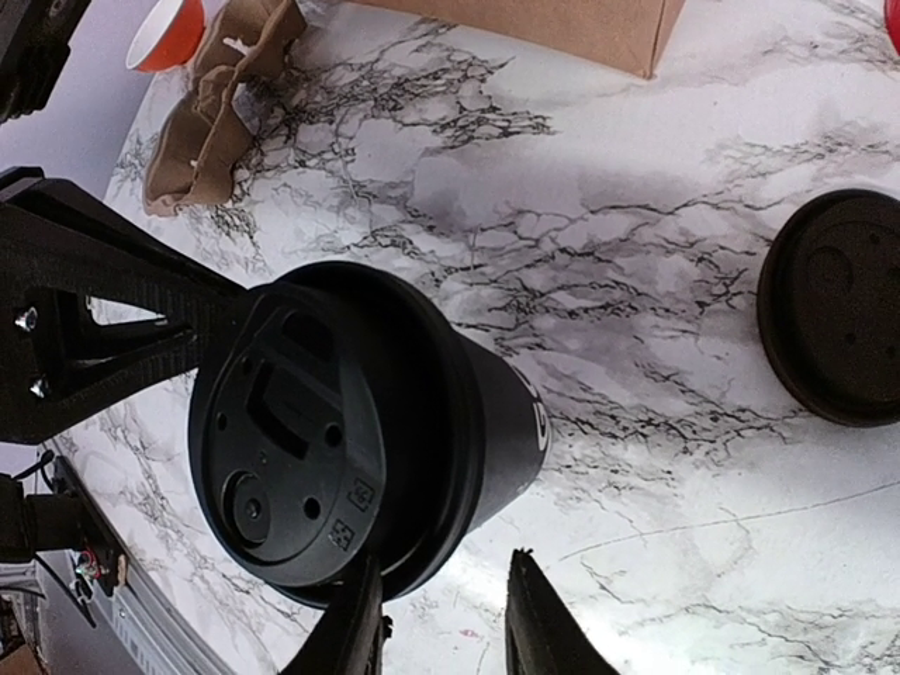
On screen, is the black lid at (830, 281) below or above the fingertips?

above

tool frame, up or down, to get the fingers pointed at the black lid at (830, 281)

up

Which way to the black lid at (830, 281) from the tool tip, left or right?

right

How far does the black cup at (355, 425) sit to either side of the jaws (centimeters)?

left 1.7 centimeters

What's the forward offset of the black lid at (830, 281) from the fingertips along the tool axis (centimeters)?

about 6.2 centimeters

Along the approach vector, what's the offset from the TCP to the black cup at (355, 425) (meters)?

about 0.015 meters

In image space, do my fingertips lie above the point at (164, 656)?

yes

